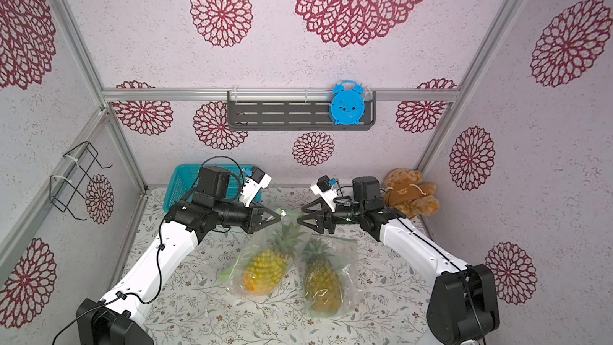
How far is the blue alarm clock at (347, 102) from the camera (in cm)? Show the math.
Real size ≈ 10.5 cm
Opposite edges: (330, 102), (364, 102)
Size in pixels = 364 - 330 = 34 px
Focal length ≈ 280 px
Distance from the camera = focal length × real size / size in pixels = 280 × 10.5 / 34 = 86.5 cm
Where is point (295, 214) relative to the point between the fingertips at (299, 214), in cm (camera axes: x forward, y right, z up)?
-2.1, -1.2, 0.1
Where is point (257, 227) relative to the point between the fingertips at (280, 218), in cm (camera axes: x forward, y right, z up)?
-4.4, -5.6, -1.9
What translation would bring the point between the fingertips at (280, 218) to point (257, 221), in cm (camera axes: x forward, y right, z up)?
-7.5, -5.6, -0.4
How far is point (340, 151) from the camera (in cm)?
115.7
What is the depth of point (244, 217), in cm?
64.5
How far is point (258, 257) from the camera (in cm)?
86.2
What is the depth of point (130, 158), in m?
1.129
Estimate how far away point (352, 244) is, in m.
1.059
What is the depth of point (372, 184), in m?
0.683
